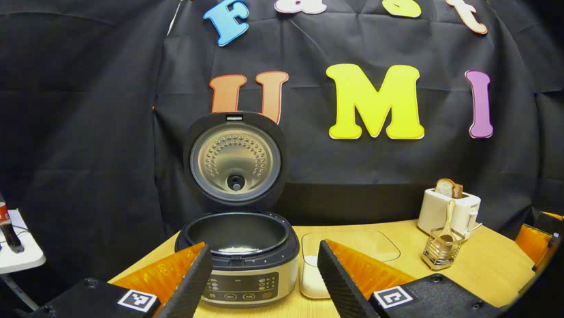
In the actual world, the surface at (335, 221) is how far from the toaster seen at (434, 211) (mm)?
~364 mm

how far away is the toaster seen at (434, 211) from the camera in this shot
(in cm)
~53.2 cm

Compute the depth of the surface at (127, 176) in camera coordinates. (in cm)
~71.3 cm

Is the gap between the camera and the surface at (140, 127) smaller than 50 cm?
no

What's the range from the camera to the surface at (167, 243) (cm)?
~51.5 cm

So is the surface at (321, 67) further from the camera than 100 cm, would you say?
no

